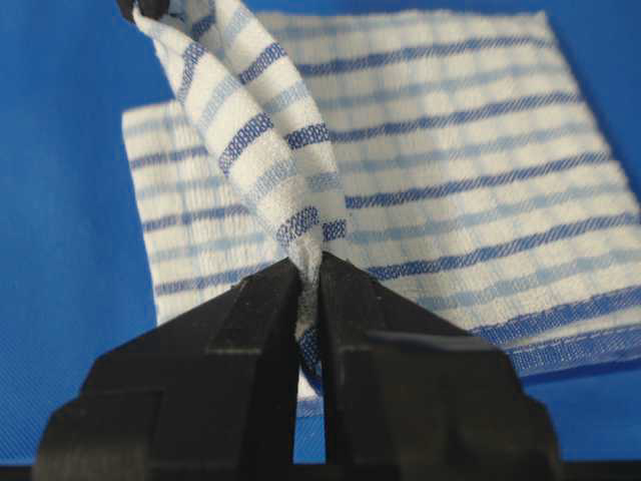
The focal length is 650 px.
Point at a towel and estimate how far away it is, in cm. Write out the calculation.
Location: (428, 147)
Opposite edges: (135, 189), (628, 189)
Size in pixels = 628 − 135 = 493 px
True size ≈ 19.0 cm
Depth = focal length × true size / size in pixels = 650 × 19.0 / 493 = 25.1 cm
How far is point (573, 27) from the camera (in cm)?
27.9
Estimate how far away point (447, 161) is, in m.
0.251
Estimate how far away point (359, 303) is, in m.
0.111
